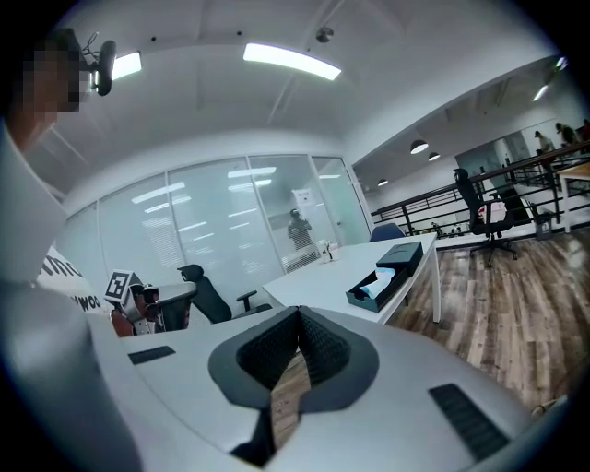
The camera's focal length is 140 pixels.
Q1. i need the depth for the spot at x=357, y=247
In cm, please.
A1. 122.7 centimeters

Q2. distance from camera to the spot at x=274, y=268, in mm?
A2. 1564 millimeters

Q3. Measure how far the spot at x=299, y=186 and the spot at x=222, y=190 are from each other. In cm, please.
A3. 100.0 centimeters

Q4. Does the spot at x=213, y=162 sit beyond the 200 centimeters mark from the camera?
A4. No

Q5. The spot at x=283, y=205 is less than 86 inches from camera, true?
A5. Yes

